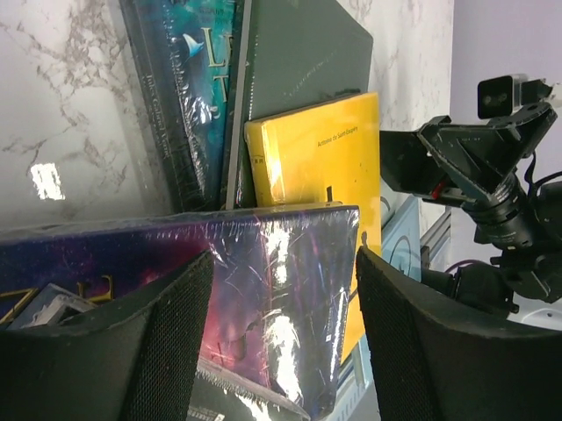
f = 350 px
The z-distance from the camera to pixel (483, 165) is 272 mm.
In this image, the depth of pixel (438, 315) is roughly 78 mm.
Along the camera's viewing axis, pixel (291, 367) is 197 mm out.
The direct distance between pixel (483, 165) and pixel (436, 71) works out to 403 mm.
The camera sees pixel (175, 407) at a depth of 101 mm.
